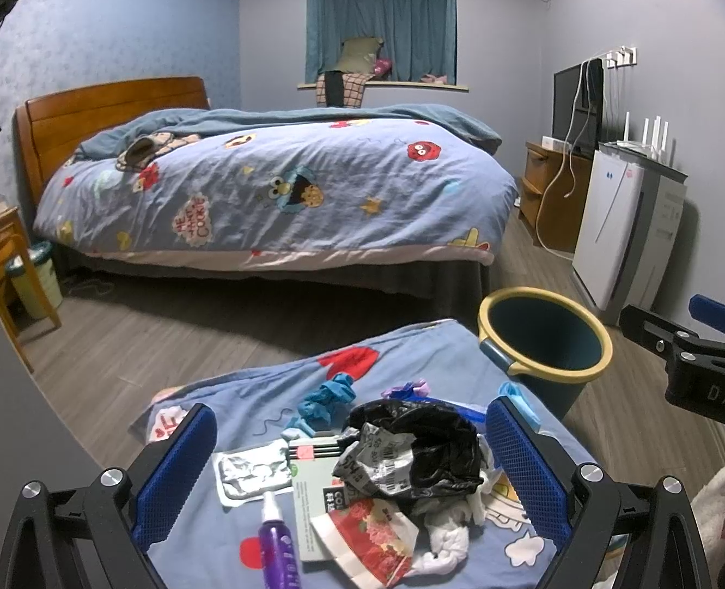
In camera coordinates, pixel <625, 261> has a depth of 0.845 m.
The estimated distance from pixel <493, 115> to pixel <345, 570> is 3.342 m.
From the viewpoint of this photo, pixel <150, 320> is 0.966 m away.
From pixel <117, 153> to pixel <625, 261> it is 2.090 m.
For pixel <345, 570> versus pixel <628, 218>, closer to the camera is pixel <345, 570>.
Comparing pixel <117, 153> and pixel <493, 115>, the more distant object is pixel <493, 115>.
Seen from the camera, pixel <242, 62> lies at a depth of 2.829 m.
Straight-line distance, pixel <242, 62> to pixel <628, 218>: 3.720 m.
